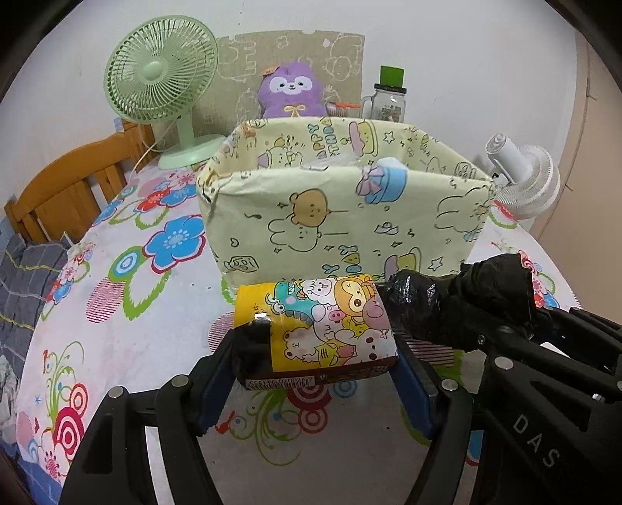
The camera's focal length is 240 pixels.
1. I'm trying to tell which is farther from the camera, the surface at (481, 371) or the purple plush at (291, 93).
the purple plush at (291, 93)
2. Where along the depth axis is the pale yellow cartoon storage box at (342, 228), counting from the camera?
approx. 0.136 metres
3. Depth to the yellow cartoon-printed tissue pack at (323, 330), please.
approx. 0.106 metres
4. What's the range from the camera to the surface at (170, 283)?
approx. 0.190 metres
